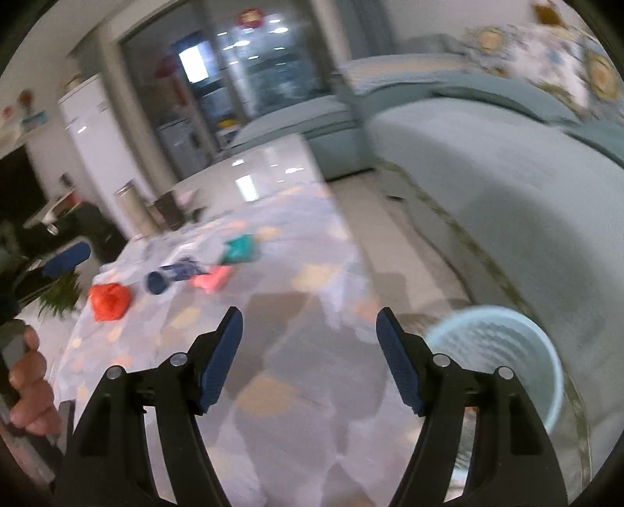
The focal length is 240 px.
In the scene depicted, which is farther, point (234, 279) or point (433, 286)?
point (433, 286)

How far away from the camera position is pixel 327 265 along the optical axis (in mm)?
284

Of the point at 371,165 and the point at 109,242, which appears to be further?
the point at 109,242

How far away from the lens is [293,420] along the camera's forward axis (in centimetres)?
15.9

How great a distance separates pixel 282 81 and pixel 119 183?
181.3cm

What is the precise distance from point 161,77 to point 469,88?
152.16 inches

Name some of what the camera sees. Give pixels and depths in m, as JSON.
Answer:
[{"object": "long teal sofa", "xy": [507, 187], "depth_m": 0.293}, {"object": "dark box", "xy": [172, 209], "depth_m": 0.525}, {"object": "light blue perforated basket", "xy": [503, 351], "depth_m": 0.301}, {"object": "metal canister", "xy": [134, 207], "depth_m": 0.484}, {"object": "table", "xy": [296, 390], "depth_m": 0.180}]

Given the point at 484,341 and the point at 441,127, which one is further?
the point at 441,127

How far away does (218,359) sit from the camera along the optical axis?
0.079 m

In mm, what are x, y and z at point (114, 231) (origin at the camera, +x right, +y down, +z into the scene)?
(-1838, -204, 1680)

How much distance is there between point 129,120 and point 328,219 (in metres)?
2.503

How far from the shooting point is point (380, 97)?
82.6 centimetres

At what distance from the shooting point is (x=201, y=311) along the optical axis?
289mm

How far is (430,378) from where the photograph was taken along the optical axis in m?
0.068

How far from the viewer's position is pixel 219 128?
2903mm

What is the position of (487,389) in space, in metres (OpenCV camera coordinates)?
(0.062, 0.048, 0.057)

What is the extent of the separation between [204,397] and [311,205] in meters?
0.362

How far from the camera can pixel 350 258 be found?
28.0cm
